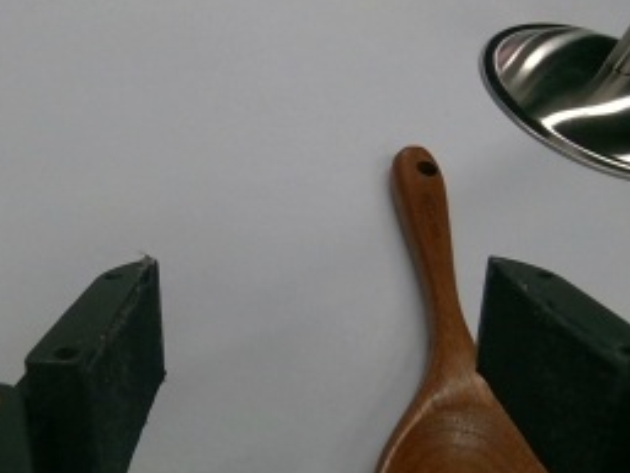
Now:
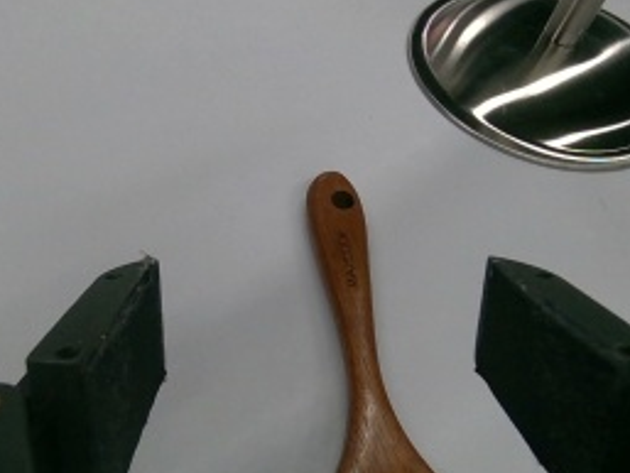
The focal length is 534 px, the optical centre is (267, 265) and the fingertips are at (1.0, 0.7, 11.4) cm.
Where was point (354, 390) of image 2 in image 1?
[437, 320]
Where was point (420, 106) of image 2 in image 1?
[491, 111]
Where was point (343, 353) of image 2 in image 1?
[424, 292]
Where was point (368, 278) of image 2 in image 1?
[449, 231]
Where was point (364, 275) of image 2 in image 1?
[445, 229]
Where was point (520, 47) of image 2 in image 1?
[586, 71]
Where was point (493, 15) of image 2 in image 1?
[561, 42]
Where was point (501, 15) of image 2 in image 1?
[567, 43]
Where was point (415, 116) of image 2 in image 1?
[487, 118]
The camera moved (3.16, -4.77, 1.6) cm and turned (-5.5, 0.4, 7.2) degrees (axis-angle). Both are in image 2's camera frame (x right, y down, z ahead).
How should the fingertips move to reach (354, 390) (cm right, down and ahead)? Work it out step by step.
Match in image 1: (437, 320)
Lens distortion: small
With the camera's turn undone = (437, 320) rotated by (5.5, -0.4, -7.2) degrees = (435, 247)
Parallax in y = 247 - 390 = -143 px
Pixels from centre = 247 - 265 = -18 px
Depth = (focal length * move down - pixels from centre * move ahead) / parallax = (534 * (-4.77) - (-18) * 1.6) / (-143) = (-2547.18 - (-28.8)) / (-143) = -2518.38 / (-143) = 17.6 cm
Right of the camera = (x - centre x) * depth / focal length = (354 - 267) * 17.6 / 534 = 2.9 cm
Down from the camera = (y - centre y) * depth / focal length = (390 - 265) * 17.6 / 534 = 4.1 cm
From the fingertips = (right, down, depth) - fingertips = (2.9, 4.1, 17.6) - (1.0, 0.7, 11.4) = (1.9, 3.4, 6.2) cm
Is that point where the fingertips would close? no
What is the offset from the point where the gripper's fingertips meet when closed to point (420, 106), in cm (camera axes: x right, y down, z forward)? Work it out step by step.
Match in image 1: (491, 111)
Lens distortion: small
With the camera's turn undone = (491, 111) rotated by (5.5, -0.4, -7.2) degrees = (470, 26)
Parallax in y = 26 - 106 = -80 px
Pixels from centre = 26 - 265 = -239 px
Depth = (focal length * move down - pixels from centre * move ahead) / parallax = (534 * (-4.77) - (-239) * 1.6) / (-80) = (-2547.18 - (-382.4)) / (-80) = -2164.78 / (-80) = 27.1 cm
Right of the camera = (x - centre x) * depth / focal length = (420 - 267) * 27.1 / 534 = 7.8 cm
Down from the camera = (y - centre y) * depth / focal length = (106 - 265) * 27.1 / 534 = -8.1 cm
From the fingertips = (right, down, depth) - fingertips = (7.8, -8.1, 27.1) - (1.0, 0.7, 11.4) = (6.8, -8.8, 15.7) cm
Is that point where the fingertips would close? no
